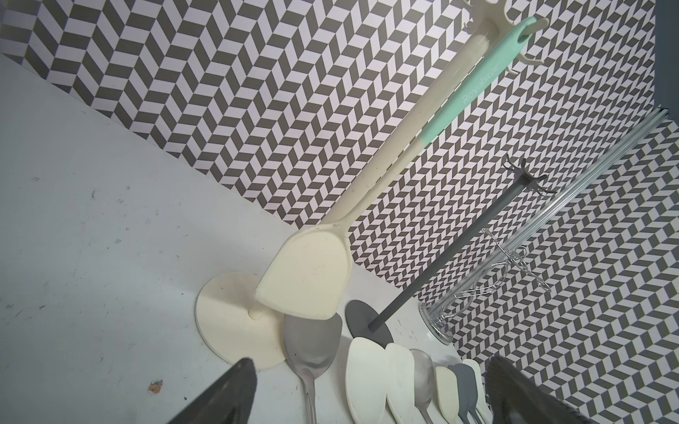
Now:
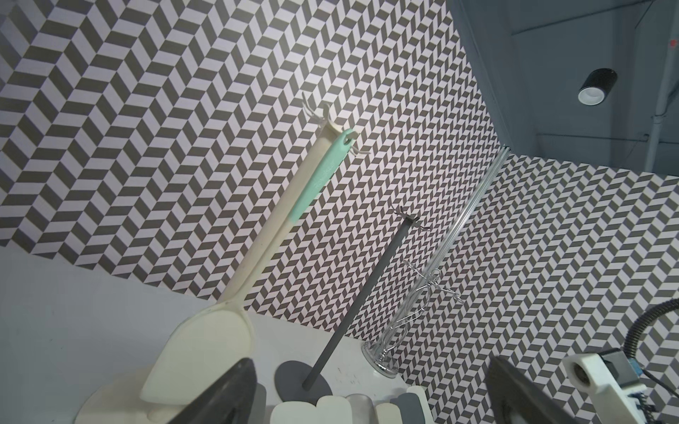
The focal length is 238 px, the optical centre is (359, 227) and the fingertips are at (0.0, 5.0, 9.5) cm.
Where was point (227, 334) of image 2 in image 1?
[328, 259]
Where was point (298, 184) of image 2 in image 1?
[440, 92]
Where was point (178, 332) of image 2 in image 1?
[289, 243]
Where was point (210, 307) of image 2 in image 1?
[317, 226]
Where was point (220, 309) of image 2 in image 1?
[327, 230]
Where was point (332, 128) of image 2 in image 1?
[497, 22]
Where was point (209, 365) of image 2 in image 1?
[311, 283]
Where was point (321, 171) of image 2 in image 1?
[476, 80]
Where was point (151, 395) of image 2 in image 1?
[262, 296]
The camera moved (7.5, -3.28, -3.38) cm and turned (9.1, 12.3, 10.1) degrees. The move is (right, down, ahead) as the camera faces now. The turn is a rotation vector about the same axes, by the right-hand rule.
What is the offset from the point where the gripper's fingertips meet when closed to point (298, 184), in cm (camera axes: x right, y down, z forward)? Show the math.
Match in image 1: (440, 92)
Lens distortion: small
Without the rotation = (440, 92) rotated by (-9.1, -12.3, -10.1) degrees = (364, 136)
Parallax in x = 364 - 298 = 66 px
Pixels from centre = 364 - 359 = 5 px
Depth = (focal length × move right - pixels from centre × move ahead) / parallax = (238 × 7.5 - 5 × (-3.38)) / 66 = (1785 - (-16.9)) / 66 = 1801.9 / 66 = 27.3 cm
Right of the camera ≈ -7.0 cm
Down from the camera ≈ -4.7 cm
From the fingertips = (right, down, depth) - fingertips = (-7.0, -4.7, 27.3) - (0.0, 5.0, 9.5) = (-7.0, -9.7, 17.8) cm
Between the fingers? no
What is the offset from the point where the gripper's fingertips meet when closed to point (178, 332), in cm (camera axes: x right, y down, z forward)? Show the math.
Match in image 1: (289, 243)
Lens distortion: small
Without the rotation = (289, 243) rotated by (-9.1, -12.3, -10.1) degrees = (234, 304)
Parallax in x = 234 - 178 = 56 px
Pixels from centre = 234 - 359 = -125 px
Depth = (focal length × move right - pixels from centre × move ahead) / parallax = (238 × 7.5 - (-125) × (-3.38)) / 56 = (1785 - 422.5) / 56 = 1362.5 / 56 = 24.3 cm
Right of the camera ≈ -18.7 cm
Down from the camera ≈ 10.0 cm
From the fingertips = (right, down, depth) - fingertips = (-18.7, 10.0, 24.3) - (0.0, 5.0, 9.5) = (-18.7, 5.0, 14.8) cm
Between the fingers? no
